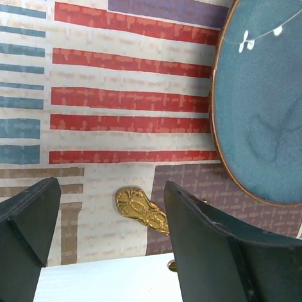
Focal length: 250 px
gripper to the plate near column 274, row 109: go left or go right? I'm going with right.
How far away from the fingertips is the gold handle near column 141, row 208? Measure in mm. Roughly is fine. Close to 66 millimeters.
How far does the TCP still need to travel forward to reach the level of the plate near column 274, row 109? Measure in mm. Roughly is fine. 86 millimeters.
